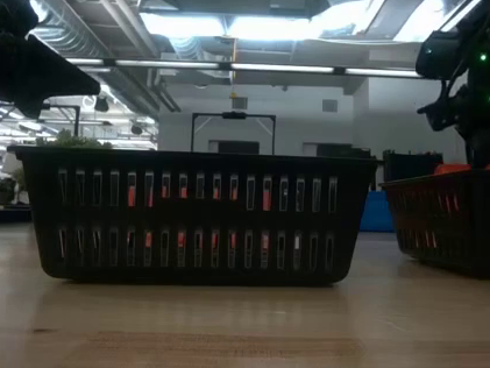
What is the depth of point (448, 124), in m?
0.56
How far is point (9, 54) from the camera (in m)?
0.37
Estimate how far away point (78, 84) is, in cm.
41.2
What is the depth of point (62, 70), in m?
0.40
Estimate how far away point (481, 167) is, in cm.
61.0
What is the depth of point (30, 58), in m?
0.39
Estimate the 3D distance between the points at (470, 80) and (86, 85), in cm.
52.4
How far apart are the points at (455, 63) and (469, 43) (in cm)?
3.3
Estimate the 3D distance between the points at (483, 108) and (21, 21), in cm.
61.5
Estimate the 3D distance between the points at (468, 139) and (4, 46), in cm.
61.0
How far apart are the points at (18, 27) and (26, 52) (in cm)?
7.7
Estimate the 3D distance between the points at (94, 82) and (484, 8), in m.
0.52
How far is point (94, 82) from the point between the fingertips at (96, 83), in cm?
0.6
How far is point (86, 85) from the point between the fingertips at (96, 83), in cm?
1.3
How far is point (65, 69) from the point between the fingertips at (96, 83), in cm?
3.3
